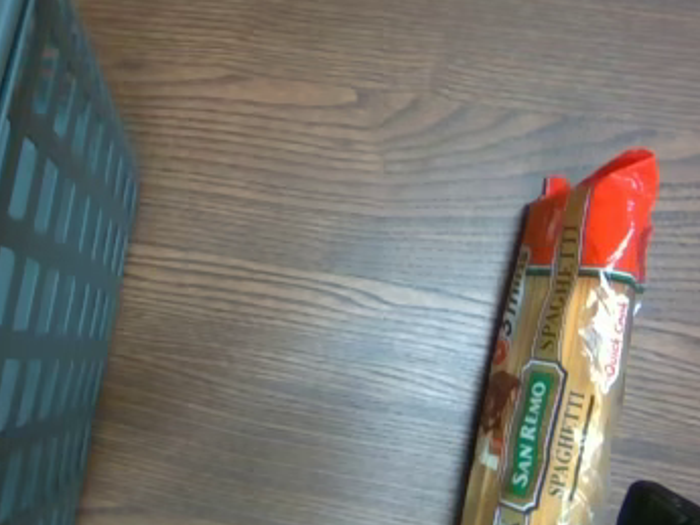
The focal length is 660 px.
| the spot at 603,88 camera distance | 445 mm |
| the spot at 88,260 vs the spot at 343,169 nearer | the spot at 88,260 |
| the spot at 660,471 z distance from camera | 406 mm |
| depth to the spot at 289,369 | 405 mm |
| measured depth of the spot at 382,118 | 435 mm |
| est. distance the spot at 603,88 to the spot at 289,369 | 267 mm |
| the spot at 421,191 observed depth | 428 mm |
